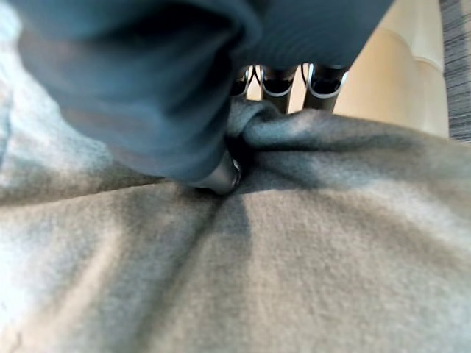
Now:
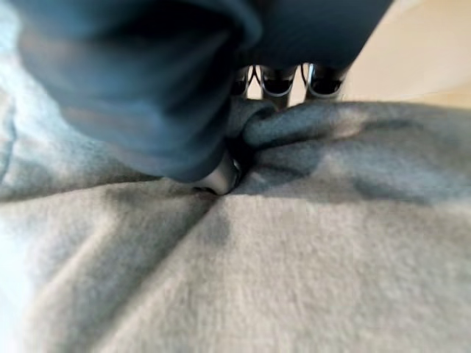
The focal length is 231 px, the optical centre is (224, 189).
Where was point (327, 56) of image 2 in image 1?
on the gripper
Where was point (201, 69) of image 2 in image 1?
on the gripper
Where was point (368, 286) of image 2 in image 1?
moved
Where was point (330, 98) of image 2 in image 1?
on the gripper
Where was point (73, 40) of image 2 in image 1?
on the gripper
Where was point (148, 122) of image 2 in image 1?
on the gripper
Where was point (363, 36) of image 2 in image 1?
on the gripper
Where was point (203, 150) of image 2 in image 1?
on the gripper
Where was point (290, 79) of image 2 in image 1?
on the gripper
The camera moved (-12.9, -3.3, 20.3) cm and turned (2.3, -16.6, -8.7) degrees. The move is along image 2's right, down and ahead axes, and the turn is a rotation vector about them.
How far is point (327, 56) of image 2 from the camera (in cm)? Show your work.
Match in image 1: it moves with the camera, so can't triangulate
Depth ≈ 7.3 cm
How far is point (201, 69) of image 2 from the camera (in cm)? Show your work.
Match in image 1: it moves with the camera, so can't triangulate
Depth ≈ 5.2 cm
